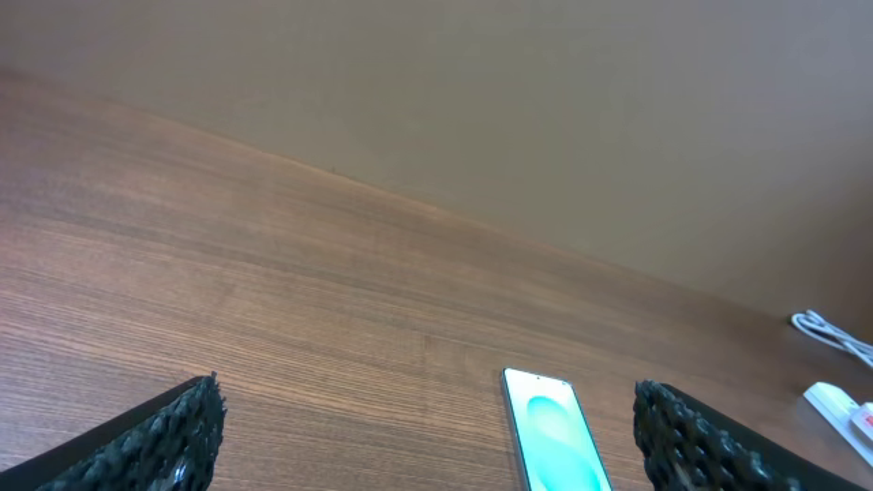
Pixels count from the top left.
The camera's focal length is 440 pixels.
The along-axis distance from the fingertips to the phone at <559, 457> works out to one hundred fifty-two millimetres.
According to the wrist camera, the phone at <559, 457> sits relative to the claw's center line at two hundred ten millimetres down.
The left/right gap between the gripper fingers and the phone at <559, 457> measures ninety-one millimetres right.
